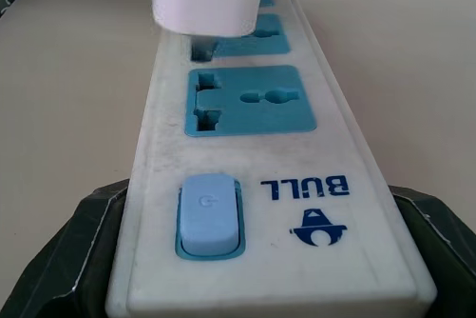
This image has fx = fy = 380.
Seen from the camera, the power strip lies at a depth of 7.7 cm.
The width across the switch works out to 1.1 cm.
